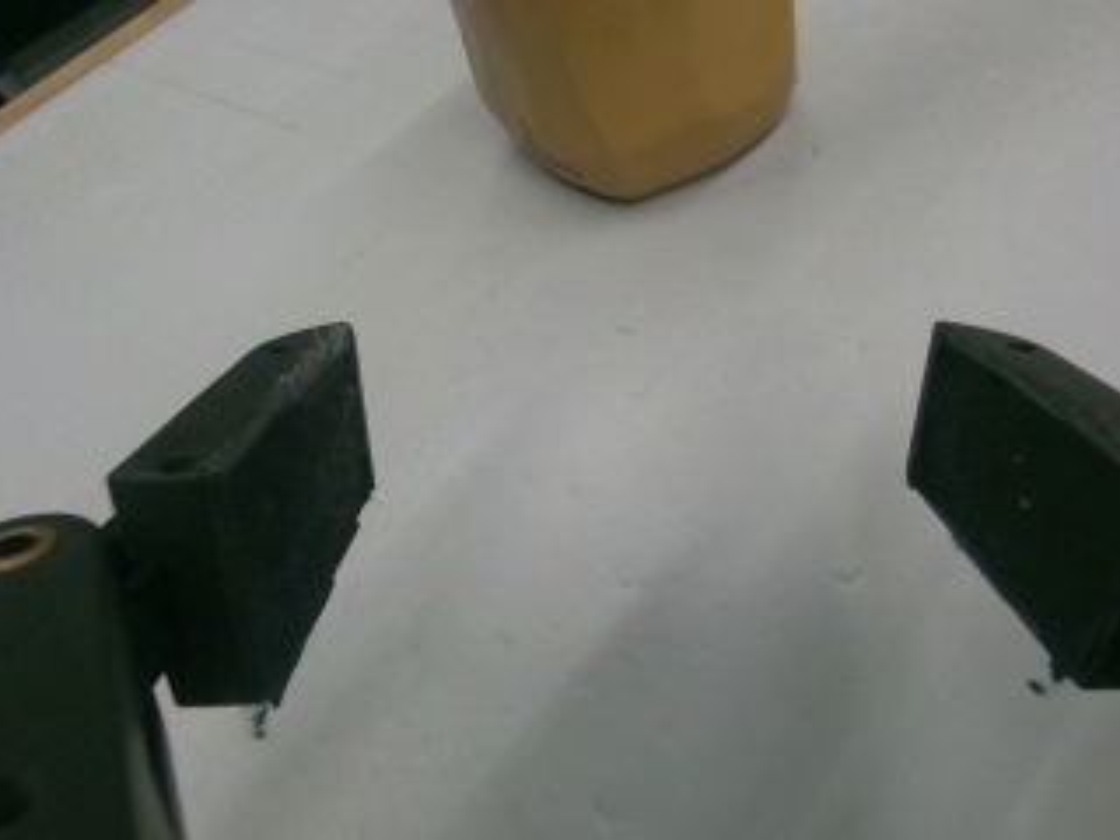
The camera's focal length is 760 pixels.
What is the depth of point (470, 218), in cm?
20.1
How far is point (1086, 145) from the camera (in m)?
0.161
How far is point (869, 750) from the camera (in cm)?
10.7
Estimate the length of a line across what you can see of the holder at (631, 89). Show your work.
Actual size ≈ 7.5 cm
Edges: (484, 101), (789, 101)
Size in the image = 789 − 484 = 305 px
